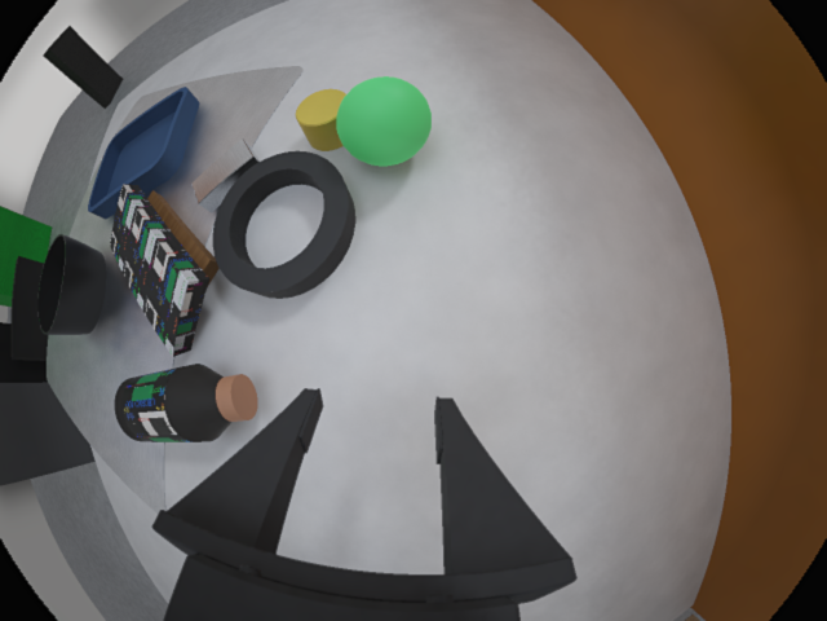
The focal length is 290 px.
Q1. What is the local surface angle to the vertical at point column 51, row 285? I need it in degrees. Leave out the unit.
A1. 3

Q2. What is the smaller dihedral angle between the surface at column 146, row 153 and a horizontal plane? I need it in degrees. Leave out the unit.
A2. 0

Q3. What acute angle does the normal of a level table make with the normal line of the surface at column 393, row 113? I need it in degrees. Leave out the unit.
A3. 38

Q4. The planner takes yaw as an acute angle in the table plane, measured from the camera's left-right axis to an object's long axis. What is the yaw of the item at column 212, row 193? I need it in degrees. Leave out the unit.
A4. 37

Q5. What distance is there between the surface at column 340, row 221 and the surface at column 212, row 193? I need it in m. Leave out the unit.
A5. 0.13

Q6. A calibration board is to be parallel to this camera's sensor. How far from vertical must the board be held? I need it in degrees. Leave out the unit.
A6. 83

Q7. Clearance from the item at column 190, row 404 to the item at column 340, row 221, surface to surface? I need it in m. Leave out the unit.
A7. 0.05

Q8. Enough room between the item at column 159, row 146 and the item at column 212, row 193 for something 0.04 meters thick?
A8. yes

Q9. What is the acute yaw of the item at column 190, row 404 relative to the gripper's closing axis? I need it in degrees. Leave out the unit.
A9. 16

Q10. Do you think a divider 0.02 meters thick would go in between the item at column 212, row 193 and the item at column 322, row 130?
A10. yes

